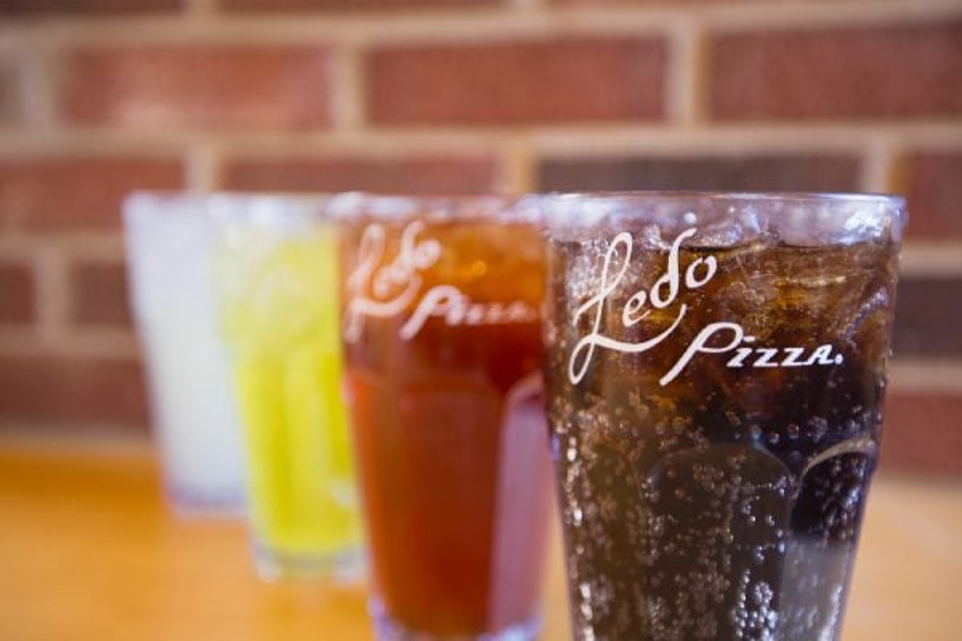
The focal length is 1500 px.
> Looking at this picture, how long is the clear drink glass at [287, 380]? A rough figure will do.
7 inches
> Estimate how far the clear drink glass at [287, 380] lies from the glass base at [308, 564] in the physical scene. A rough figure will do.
3 inches
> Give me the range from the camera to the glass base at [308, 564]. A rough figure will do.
25 inches
